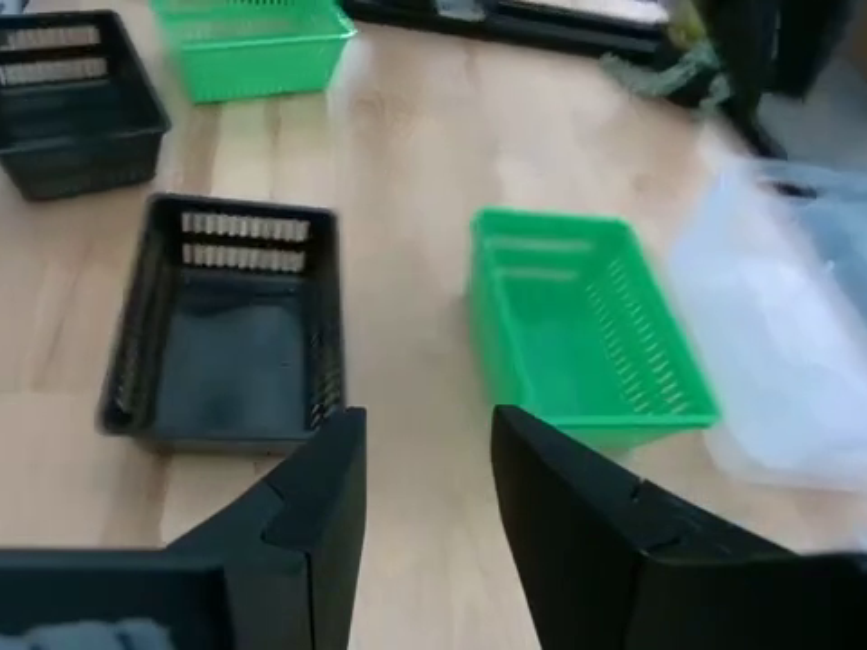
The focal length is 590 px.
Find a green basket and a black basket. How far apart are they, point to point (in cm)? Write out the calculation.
Green basket: pixel (253, 47), depth ≈ 44.7 cm
Black basket: pixel (62, 53), depth ≈ 44.1 cm
Difference across the image ≈ 14.4 cm
Depth difference = 44.7 − 44.1 = 0.6 cm
Straight-line distance = √(difference across the image² + depth difference²) = √(14.4² + 0.6²) = 14.4 cm
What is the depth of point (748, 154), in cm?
58.8
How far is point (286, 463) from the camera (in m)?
0.080
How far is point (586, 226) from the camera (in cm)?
38.7
